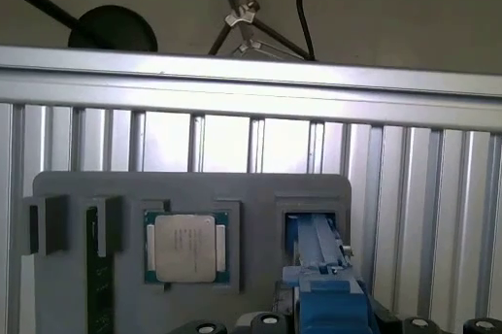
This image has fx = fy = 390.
width of the small silver chip at pixel (184,235) in scene: 3.7 cm
distance camera to the small silver chip at pixel (184,235): 23.4 cm
